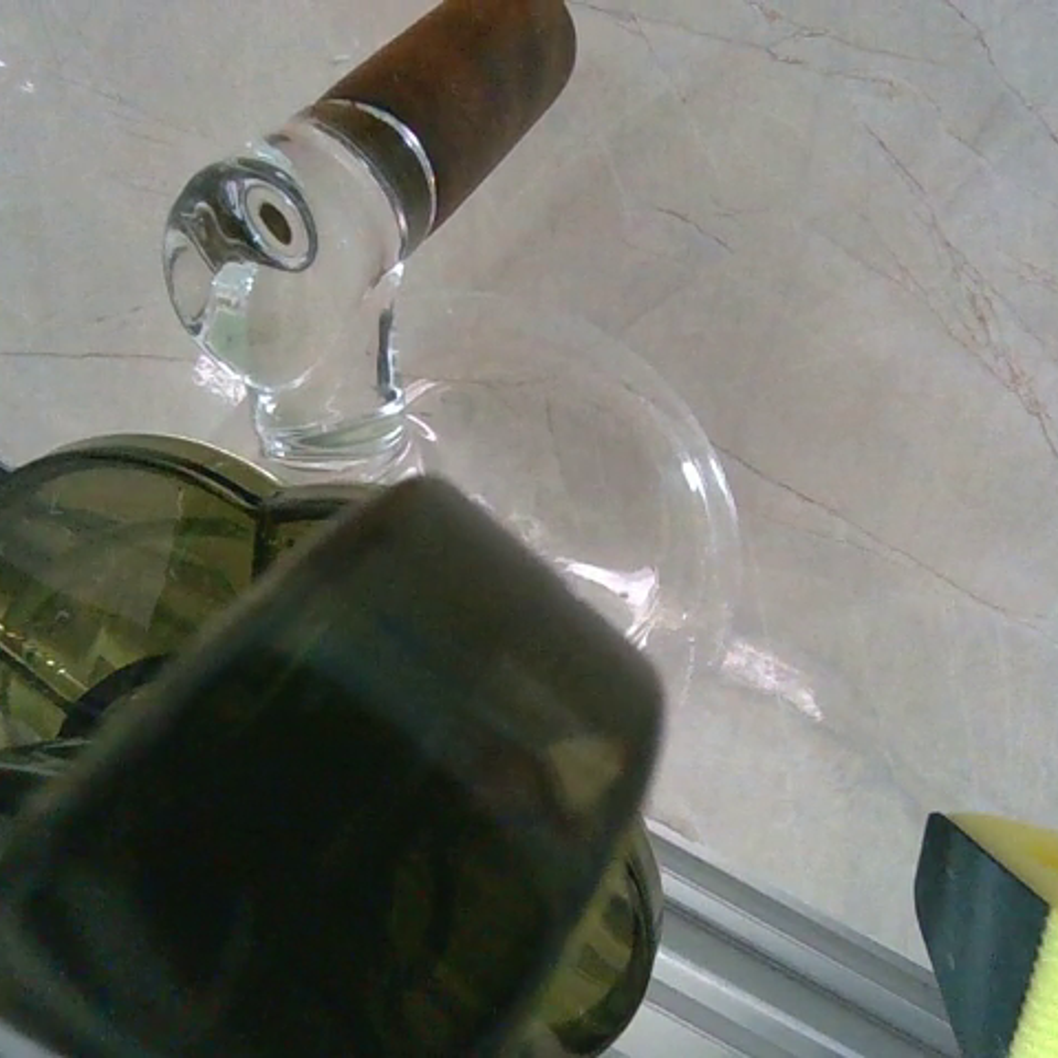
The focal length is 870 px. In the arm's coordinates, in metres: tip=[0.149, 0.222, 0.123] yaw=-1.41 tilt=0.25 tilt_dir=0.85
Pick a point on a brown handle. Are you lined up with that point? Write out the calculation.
Brown handle: at (452, 78)
Going straight down, the gripper lands at: (662, 553)
Error right in the picture ≈ -0.024 m
Error up in the picture ≈ 0.086 m
Picture right, in the arm's axes = (cos(yaw), sin(yaw)) = (cos(-1.41), sin(-1.41)) = (0.160, -0.987)
Picture up, in the arm's axes = (-sin(yaw), cos(yaw)) = (0.987, 0.160)
Move = error right × picture right + error up × picture up = -0.024 × (0.160, -0.987) + 0.086 × (0.987, 0.160) = (0.081, 0.037) m
Target = tip + move = (0.149, 0.222) + (0.081, 0.037) = (0.230, 0.259) m
Length of the move = √(0.081² + 0.037²) = 0.089 m
Lined up (within 0.02 m)? 0.089 ≥ 0.02, so no
